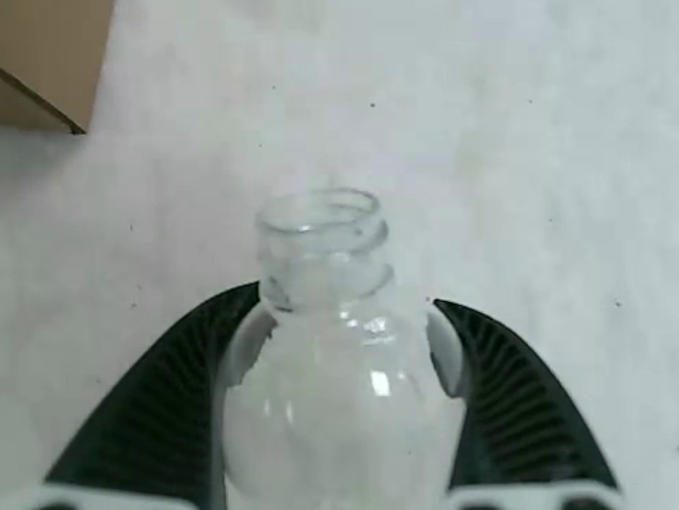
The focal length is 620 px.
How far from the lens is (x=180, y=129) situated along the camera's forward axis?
19.5cm

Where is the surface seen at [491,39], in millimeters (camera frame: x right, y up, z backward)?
(49, 70, -199)

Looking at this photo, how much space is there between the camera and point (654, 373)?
0.577 ft

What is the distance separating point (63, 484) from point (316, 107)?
0.139 metres

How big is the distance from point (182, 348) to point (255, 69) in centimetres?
11.6

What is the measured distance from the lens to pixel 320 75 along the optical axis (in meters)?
0.198

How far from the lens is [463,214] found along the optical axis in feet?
0.616

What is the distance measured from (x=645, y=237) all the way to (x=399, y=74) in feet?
0.297

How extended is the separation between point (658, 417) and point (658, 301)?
0.033 meters

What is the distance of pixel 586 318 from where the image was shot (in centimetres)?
18.0

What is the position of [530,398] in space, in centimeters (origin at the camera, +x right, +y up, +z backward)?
(3.0, -2.3, -9.9)

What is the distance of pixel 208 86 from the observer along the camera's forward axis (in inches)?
7.81

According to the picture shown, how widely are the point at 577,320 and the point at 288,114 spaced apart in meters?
0.107

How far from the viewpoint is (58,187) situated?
0.632 ft

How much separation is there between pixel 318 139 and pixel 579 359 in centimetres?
10.2

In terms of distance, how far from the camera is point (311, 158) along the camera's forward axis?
19.3 cm

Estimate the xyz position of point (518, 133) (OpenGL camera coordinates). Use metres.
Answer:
(0.056, 0.038, -0.193)

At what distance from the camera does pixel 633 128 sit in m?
0.193
